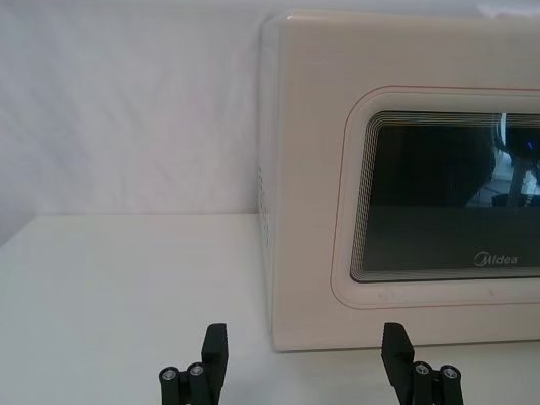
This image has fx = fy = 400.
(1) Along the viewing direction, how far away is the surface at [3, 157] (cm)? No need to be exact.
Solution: 52 cm from the camera.
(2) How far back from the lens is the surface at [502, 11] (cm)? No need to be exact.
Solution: It's roughly 50 cm from the lens.
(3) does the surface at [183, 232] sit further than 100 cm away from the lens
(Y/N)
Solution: N
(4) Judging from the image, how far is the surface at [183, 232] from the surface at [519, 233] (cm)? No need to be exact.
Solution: Roughly 38 cm in a straight line.
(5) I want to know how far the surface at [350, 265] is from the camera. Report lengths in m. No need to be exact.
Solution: About 0.28 m.
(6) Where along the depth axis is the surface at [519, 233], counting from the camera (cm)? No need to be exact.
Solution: 29 cm.
